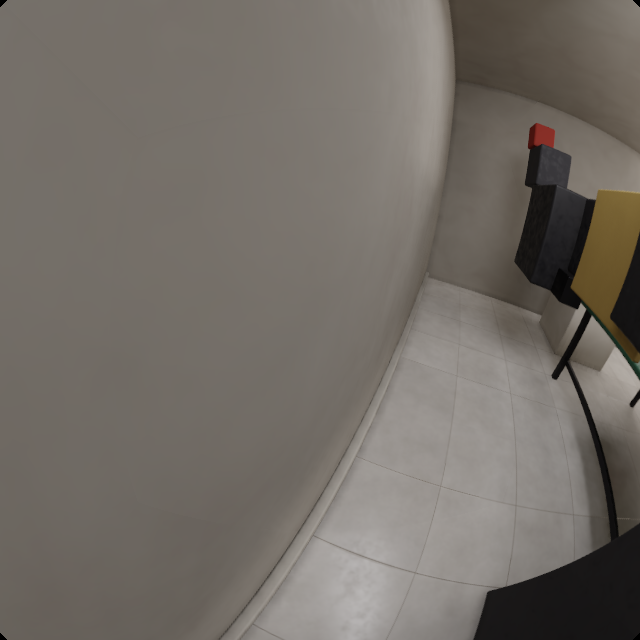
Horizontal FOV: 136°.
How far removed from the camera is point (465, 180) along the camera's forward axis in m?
2.624

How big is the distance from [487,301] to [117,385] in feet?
11.853

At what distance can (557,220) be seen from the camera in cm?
116.4

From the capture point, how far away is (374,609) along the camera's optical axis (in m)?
0.549

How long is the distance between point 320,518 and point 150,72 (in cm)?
114.9

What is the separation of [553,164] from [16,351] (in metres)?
2.619

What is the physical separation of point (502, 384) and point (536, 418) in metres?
0.385

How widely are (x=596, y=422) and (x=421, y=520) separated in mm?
1813

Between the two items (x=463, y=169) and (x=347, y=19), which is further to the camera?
(x=463, y=169)

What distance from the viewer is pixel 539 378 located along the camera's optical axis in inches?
67.24

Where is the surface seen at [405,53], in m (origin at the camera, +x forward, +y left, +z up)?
(0.310, -0.160, 0.500)

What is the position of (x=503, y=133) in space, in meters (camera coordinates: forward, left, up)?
(2.109, -2.158, 2.193)

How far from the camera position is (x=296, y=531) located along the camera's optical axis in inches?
29.33

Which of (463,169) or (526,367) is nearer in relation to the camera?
(526,367)

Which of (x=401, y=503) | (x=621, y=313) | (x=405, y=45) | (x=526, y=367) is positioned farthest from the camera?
(x=526, y=367)

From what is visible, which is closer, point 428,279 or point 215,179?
point 215,179

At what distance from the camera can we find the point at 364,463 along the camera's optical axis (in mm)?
1143

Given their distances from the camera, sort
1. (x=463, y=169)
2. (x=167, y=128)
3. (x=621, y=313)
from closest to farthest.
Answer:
(x=167, y=128) → (x=621, y=313) → (x=463, y=169)

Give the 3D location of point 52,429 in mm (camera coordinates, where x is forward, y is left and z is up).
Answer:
(69, 117, -48)

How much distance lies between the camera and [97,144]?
0.197 feet

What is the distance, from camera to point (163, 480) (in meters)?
0.142

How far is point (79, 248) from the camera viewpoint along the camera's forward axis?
0.071 m

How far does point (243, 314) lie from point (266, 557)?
2.254 feet
